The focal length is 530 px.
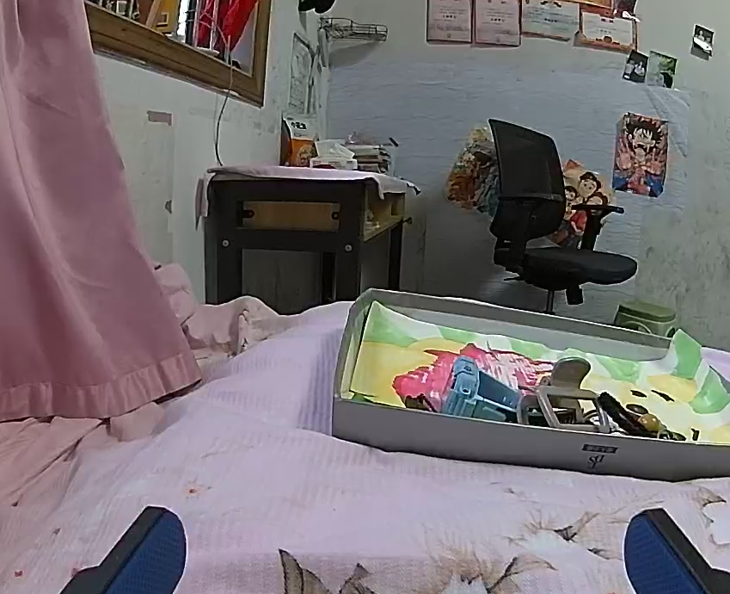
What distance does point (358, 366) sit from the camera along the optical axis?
0.423 metres

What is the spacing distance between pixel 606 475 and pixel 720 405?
0.211 m

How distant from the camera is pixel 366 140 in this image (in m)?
2.272

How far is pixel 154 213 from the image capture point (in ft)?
3.226

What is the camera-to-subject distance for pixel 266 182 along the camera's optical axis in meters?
1.173

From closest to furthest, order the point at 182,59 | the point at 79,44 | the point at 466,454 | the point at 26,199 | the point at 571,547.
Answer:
the point at 571,547, the point at 466,454, the point at 26,199, the point at 79,44, the point at 182,59

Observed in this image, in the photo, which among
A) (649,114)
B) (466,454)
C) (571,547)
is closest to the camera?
(571,547)

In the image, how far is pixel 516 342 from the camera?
1.720 feet

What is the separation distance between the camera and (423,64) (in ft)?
7.119

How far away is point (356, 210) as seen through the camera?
3.832ft

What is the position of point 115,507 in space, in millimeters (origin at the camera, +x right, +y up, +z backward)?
(-119, -94, -215)

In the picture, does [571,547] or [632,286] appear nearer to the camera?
[571,547]

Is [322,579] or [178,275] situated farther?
[178,275]

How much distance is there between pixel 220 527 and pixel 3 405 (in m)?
0.448

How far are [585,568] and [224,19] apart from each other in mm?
1461

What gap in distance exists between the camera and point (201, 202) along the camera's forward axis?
1189 mm

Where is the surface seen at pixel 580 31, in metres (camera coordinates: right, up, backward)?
(0.922, 1.216, -2.014)

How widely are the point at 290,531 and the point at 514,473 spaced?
0.480 ft

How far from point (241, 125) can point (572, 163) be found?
4.773 ft

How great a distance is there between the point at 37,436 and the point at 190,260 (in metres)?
0.711

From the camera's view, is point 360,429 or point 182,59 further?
point 182,59

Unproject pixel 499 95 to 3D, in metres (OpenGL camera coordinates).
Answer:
(0.564, 0.892, -2.145)

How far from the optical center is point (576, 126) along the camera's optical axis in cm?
211.0
